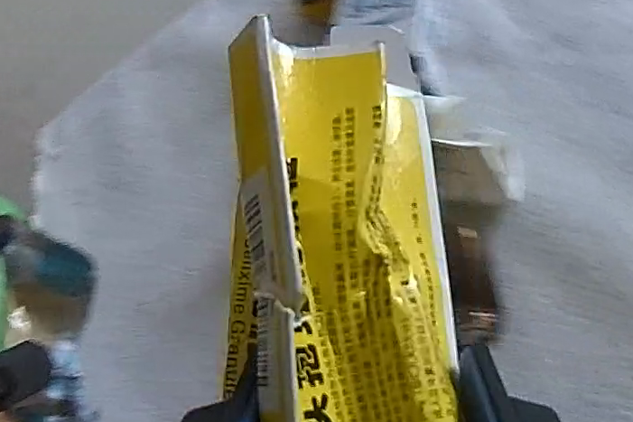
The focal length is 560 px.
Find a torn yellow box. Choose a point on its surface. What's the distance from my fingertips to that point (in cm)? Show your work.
Where the fingertips would meet: pixel (376, 373), depth ~ 12.9 cm
Torn yellow box: pixel (340, 277), depth ~ 10.0 cm
Forward = object depth - fingertip depth = 10.0 - 12.9 = -2.9 cm
Right of the fingertips ~ -0.7 cm
Down from the fingertips ~ -2.6 cm
Total distance = sqrt(forward**2 + right**2 + down**2) = sqrt((-2.9)**2 + (-0.7)**2 + (-2.6)**2) = 4.0 cm
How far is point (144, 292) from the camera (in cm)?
29.4
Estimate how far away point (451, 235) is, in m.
0.22
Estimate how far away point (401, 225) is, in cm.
10.8
